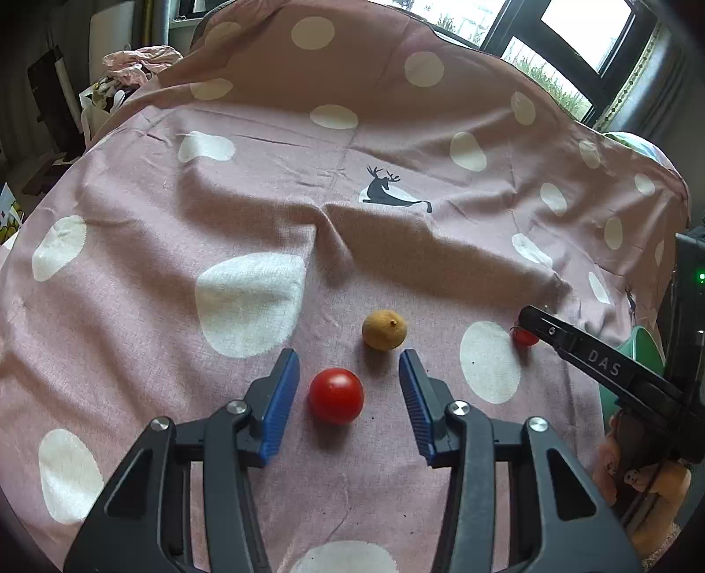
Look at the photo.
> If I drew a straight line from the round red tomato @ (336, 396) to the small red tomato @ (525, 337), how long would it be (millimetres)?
About 172 mm apart.
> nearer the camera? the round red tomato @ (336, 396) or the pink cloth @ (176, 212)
The round red tomato is closest.
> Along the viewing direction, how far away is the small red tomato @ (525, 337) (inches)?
Maybe 7.7 in.
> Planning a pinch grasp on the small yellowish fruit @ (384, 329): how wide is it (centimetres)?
About 2.7 cm, judging by the image.
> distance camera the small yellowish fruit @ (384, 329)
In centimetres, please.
Around 15.4 cm.
